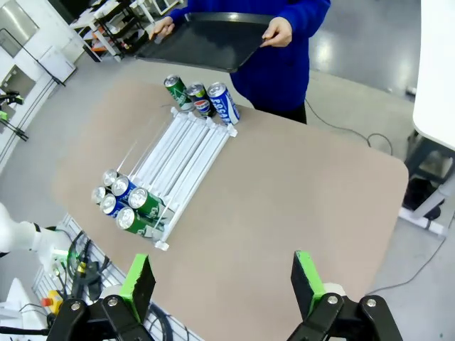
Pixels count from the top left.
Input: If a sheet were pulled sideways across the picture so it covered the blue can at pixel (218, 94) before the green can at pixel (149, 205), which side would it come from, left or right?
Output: right
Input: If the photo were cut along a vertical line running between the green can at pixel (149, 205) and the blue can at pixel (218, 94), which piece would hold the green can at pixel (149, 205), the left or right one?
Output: left
